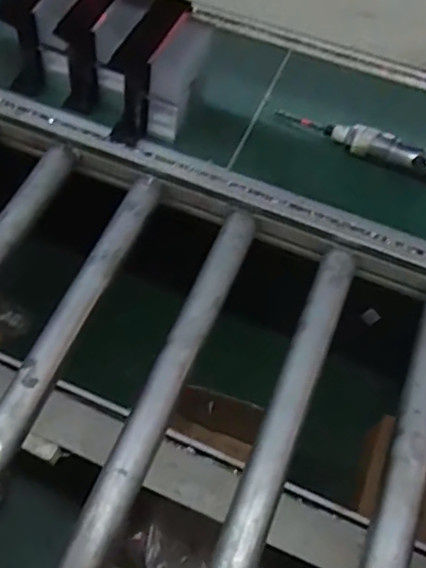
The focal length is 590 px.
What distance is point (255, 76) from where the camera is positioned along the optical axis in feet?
3.14

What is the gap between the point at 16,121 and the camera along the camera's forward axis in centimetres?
91.7

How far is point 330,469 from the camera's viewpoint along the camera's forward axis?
1.65m

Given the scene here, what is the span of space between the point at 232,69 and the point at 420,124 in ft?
1.03

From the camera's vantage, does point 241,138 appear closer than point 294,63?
Yes

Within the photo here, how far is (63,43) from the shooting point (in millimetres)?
850

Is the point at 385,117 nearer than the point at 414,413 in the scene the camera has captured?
No

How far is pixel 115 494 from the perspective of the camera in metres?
0.65

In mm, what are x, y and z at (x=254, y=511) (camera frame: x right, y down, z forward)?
(44, 252, 654)

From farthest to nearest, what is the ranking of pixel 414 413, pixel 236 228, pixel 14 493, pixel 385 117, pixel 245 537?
pixel 14 493 → pixel 385 117 → pixel 236 228 → pixel 414 413 → pixel 245 537

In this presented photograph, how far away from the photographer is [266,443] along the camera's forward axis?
0.69m

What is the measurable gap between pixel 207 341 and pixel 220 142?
52.6 centimetres

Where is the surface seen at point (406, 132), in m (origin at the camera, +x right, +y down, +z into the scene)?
(0.303, -0.239, 0.948)

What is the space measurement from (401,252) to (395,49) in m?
0.43

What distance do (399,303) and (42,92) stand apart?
1.07 m

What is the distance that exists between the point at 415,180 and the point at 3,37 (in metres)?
0.68

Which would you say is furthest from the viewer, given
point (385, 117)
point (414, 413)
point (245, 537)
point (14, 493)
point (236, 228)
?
point (14, 493)

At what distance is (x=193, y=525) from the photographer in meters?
1.16

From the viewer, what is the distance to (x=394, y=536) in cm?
65.4

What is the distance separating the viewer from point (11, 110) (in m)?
0.91

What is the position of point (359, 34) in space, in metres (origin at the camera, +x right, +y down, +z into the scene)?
(0.253, -0.439, 1.046)

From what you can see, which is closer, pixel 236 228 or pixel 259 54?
pixel 236 228

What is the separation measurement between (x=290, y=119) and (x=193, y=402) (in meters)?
0.74
